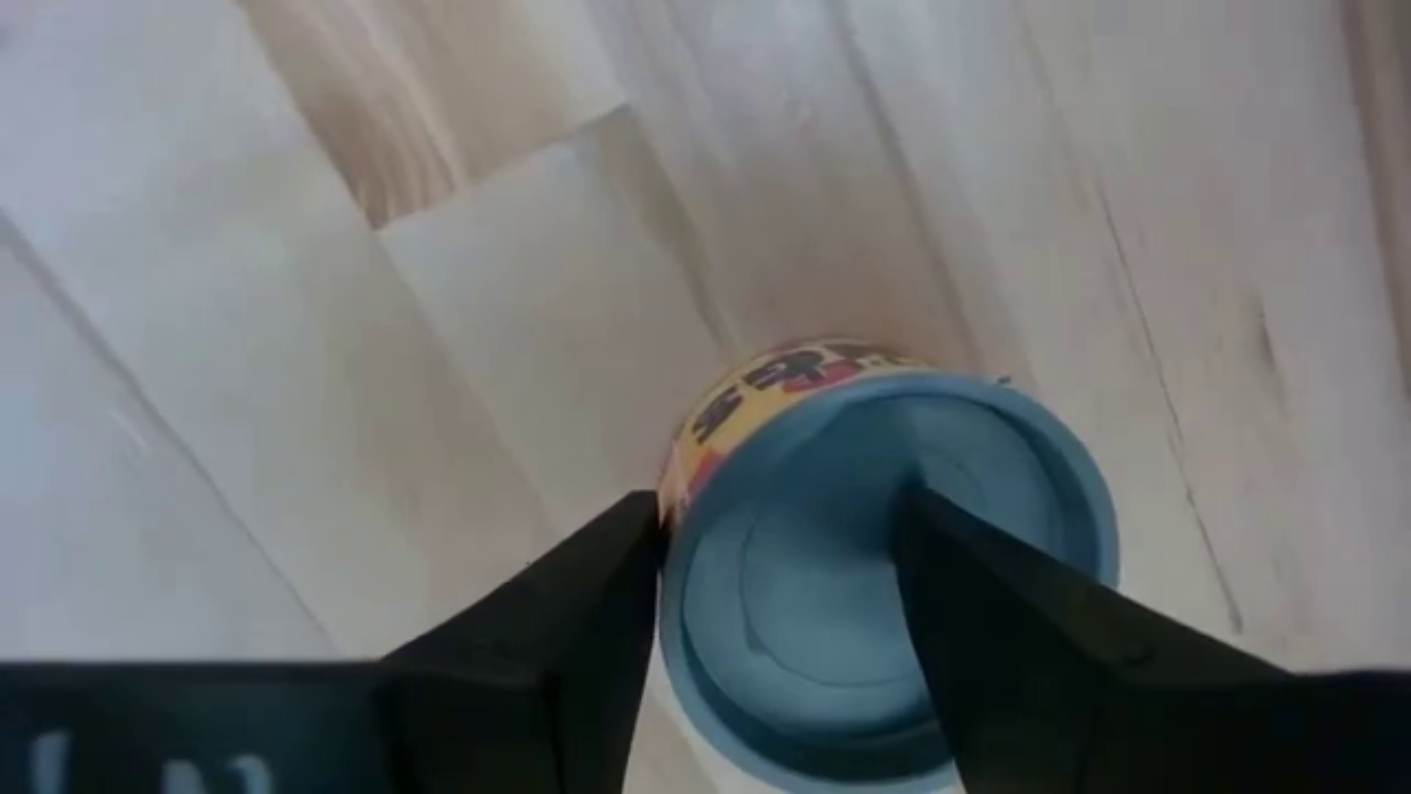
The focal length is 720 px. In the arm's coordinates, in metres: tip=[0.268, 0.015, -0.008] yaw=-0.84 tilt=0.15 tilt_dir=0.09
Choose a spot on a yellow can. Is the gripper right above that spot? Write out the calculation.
Yellow can: at (885, 578)
Spot straight below the gripper: (782, 525)
Offset right in the image ≈ 0.014 m
Offset up in the image ≈ -0.006 m
Image right, in the arm's axes = (cos(yaw), sin(yaw)) = (cos(-0.84), sin(-0.84)) = (0.667, -0.745)
Image up, in the arm's axes = (-sin(yaw), cos(yaw)) = (0.745, 0.667)
Move = offset right × image right + offset up × image up = 0.014 × (0.667, -0.745) + (-0.006) × (0.745, 0.667) = (0.005, -0.014) m
New position = tip + move = (0.268, 0.015) + (0.005, -0.014) = (0.273, 0.001) m
Length of the move = √(0.005² + (-0.014)²) = 0.015 m
Lined up (within 0.02 m)? 0.015 < 0.02, so yes
